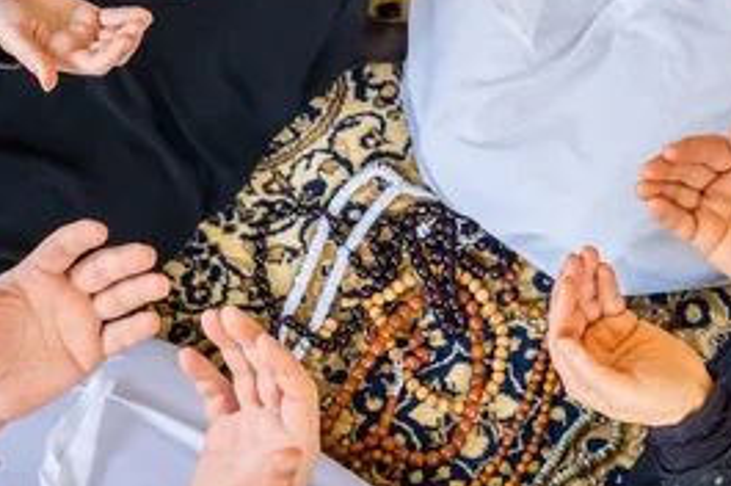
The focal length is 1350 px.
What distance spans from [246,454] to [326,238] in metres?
0.58

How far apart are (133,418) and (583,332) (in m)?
0.43

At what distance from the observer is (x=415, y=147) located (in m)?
1.58

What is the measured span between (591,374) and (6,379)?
0.46 metres

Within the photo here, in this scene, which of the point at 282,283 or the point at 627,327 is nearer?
the point at 627,327

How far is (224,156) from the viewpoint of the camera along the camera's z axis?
4.81 ft

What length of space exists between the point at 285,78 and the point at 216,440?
51 centimetres

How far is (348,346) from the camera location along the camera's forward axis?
5.12 feet

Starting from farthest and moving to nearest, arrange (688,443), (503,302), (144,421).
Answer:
(503,302)
(144,421)
(688,443)

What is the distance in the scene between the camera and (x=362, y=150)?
5.33ft

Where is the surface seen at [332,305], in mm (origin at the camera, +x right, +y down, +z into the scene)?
(-38, 71, 1572)

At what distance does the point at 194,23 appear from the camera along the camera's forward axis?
140 centimetres

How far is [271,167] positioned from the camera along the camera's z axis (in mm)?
1621

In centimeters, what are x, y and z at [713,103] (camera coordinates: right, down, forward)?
(34, -14, 133)

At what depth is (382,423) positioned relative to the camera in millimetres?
1518

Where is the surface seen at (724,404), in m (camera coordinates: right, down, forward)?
(0.27, 0.12, 1.04)

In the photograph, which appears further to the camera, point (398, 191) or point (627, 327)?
point (398, 191)

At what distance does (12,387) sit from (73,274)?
0.10 metres

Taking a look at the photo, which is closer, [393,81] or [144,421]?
[144,421]

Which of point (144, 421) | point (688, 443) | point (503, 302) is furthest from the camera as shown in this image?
point (503, 302)

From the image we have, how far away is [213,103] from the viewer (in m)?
1.42

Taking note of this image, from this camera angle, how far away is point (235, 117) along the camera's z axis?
4.73 feet

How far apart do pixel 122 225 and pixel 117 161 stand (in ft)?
0.22
